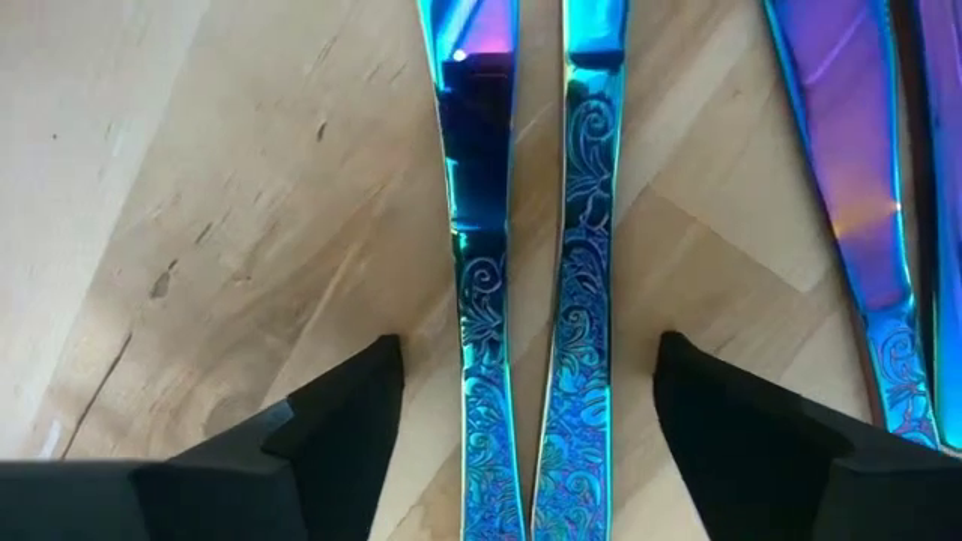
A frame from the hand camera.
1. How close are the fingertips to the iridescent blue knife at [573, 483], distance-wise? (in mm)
Around 30 mm
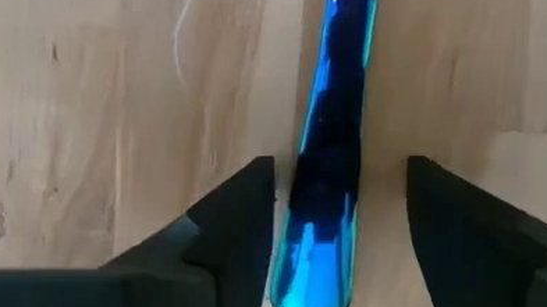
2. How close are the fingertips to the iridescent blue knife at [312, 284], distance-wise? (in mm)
Around 27 mm
